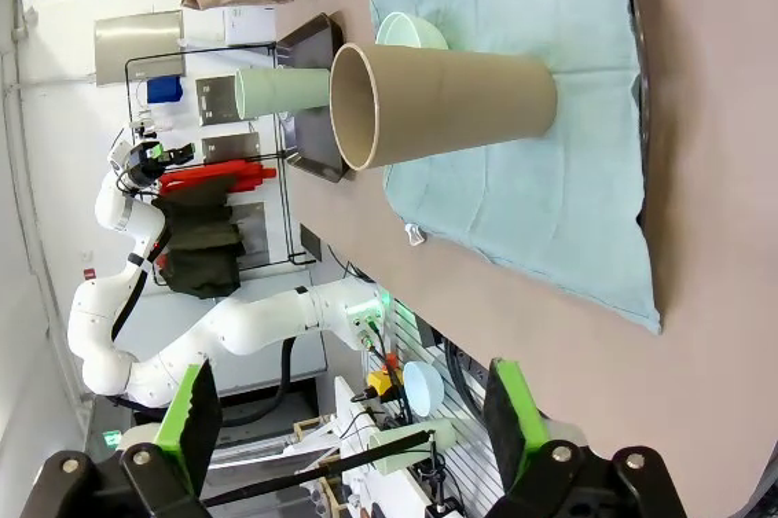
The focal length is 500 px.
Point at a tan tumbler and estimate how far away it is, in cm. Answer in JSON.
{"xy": [407, 103], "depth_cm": 29.8}
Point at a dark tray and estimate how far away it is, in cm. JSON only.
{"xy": [312, 47], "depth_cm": 88.2}
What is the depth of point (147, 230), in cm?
116.3
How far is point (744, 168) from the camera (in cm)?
21.7
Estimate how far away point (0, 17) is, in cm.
318.4
